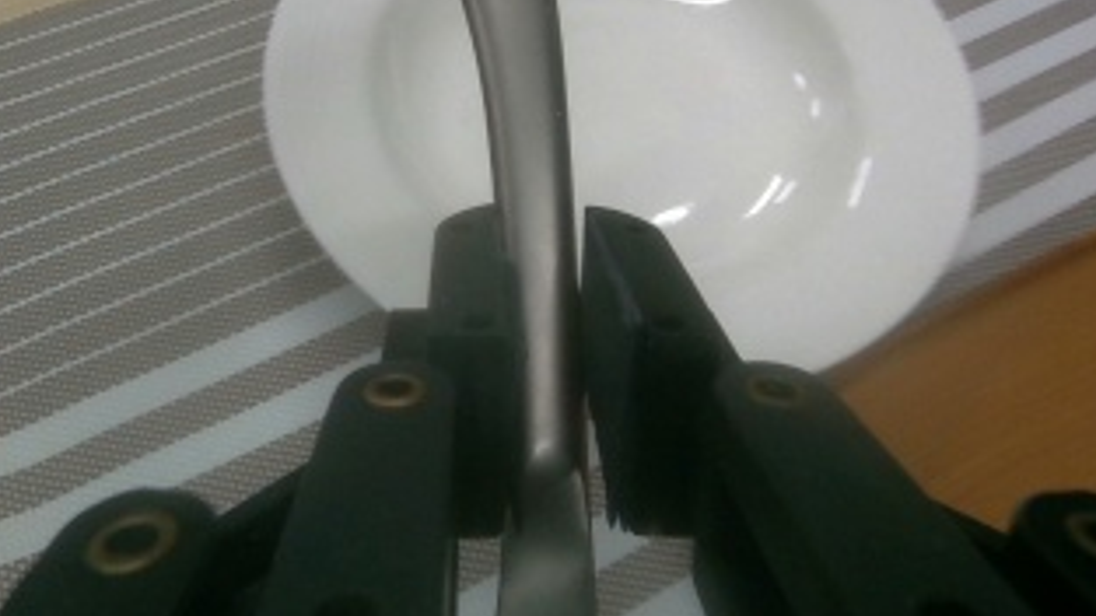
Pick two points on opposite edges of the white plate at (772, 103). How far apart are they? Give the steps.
Physical size ≈ 20.8 cm
Opposite edges: (272, 37), (976, 138)
Apparent size = √((976 − 272)² + (138 − 37)²) = 711 px
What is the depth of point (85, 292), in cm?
22.5
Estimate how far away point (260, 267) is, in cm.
23.0
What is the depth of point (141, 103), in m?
0.257
